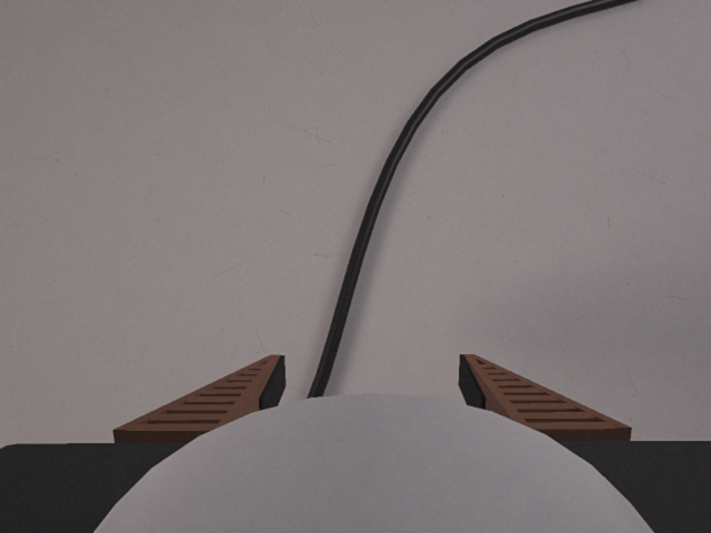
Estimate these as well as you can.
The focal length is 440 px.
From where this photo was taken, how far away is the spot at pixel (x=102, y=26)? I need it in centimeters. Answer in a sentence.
The spot at pixel (x=102, y=26) is at a depth of 22.1 cm.
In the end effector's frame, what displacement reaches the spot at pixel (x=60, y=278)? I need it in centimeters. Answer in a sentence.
The gripper-frame move from the fingertips to the spot at pixel (x=60, y=278) is 13.7 cm left, 1.6 cm up and 5.9 cm forward.
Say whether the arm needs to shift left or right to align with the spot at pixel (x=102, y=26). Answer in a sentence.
To line up with the spot at pixel (x=102, y=26), the gripper must shift left.
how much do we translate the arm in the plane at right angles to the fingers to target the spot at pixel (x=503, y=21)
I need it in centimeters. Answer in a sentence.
To aim the arm at the spot at pixel (x=503, y=21), jog it 6.9 cm right and 14.0 cm up.
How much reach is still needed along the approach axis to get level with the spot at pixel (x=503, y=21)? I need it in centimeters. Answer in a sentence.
Measured along the approach axis, the fingertips are short of the spot at pixel (x=503, y=21) by 12.2 cm.
